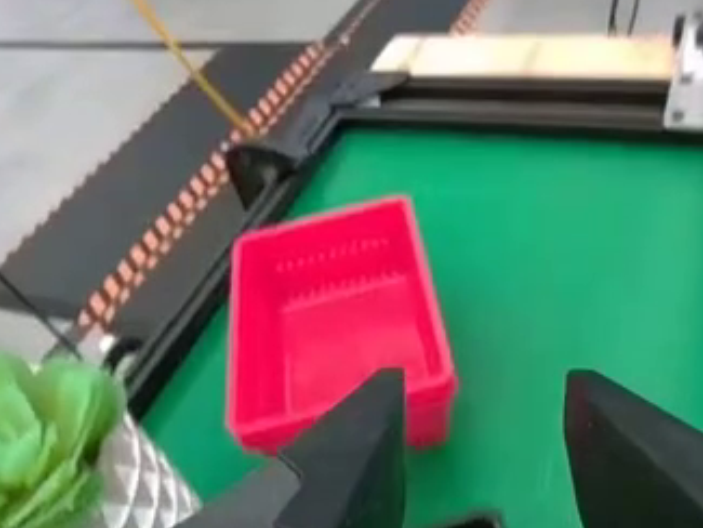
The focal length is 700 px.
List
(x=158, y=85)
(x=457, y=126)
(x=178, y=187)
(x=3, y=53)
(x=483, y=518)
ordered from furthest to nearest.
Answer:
(x=3, y=53), (x=158, y=85), (x=178, y=187), (x=457, y=126), (x=483, y=518)

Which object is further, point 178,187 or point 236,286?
point 178,187

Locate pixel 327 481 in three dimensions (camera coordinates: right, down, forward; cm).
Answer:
(-0.2, 2.2, 7.0)

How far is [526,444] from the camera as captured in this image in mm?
376

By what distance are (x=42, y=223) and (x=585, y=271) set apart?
7.353 ft

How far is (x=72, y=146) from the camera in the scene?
2.730m

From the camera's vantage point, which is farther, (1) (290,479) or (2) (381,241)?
(2) (381,241)

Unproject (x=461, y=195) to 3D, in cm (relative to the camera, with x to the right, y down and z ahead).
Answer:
(8.8, -5.3, 54.8)

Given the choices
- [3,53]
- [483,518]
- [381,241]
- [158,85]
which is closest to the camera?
[483,518]

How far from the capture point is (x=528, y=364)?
414mm

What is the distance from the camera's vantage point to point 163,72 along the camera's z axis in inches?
118.55

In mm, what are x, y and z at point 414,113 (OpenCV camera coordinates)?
(58, -134, 627)

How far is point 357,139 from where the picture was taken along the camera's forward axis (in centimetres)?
64.5

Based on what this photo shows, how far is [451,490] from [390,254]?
0.162 meters

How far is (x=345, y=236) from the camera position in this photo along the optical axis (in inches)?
17.99

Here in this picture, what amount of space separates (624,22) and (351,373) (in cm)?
245.0

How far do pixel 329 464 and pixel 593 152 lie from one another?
0.522 m

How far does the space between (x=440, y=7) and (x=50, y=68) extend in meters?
1.813

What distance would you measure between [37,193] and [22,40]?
5.273 ft

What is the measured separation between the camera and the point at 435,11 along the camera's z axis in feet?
9.317

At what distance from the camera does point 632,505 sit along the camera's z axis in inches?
2.96

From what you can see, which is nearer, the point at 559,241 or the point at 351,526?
the point at 351,526

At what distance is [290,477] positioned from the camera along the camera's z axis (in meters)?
0.071
